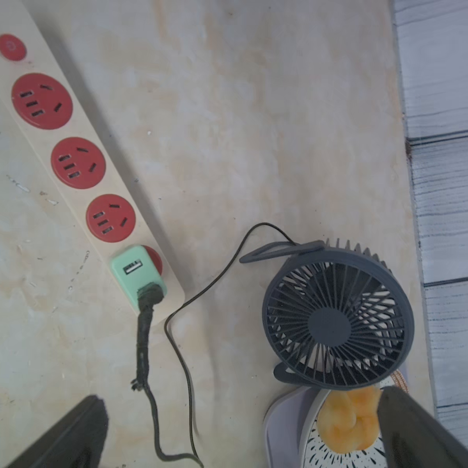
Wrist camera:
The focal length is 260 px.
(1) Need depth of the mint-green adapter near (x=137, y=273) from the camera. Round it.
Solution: It's roughly 7 inches from the lens.
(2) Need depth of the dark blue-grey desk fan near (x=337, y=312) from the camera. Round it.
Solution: It's roughly 9 inches from the lens.
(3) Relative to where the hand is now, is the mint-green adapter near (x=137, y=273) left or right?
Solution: That's left.
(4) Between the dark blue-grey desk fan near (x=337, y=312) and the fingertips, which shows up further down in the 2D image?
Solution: In the 2D image, the fingertips appear further down.
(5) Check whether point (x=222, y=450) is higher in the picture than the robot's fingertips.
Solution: No.
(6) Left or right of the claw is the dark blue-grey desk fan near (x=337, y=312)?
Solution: For the dark blue-grey desk fan near (x=337, y=312), it's right.
